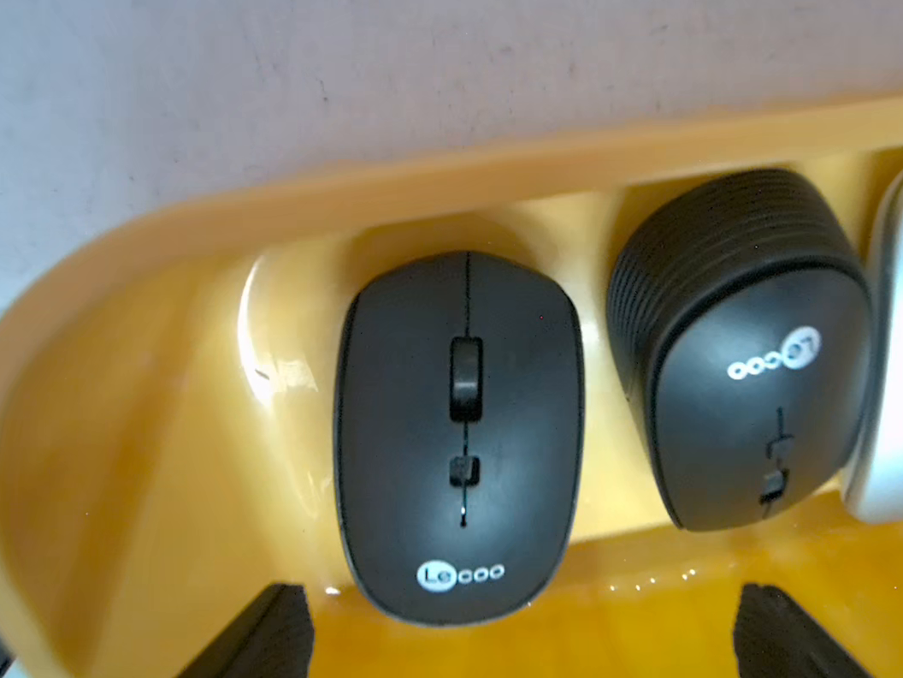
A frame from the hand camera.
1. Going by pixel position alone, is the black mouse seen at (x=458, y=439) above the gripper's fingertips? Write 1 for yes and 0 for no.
1
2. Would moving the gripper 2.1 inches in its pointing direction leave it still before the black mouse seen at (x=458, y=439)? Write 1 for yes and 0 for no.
0
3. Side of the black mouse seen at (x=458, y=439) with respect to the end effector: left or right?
left
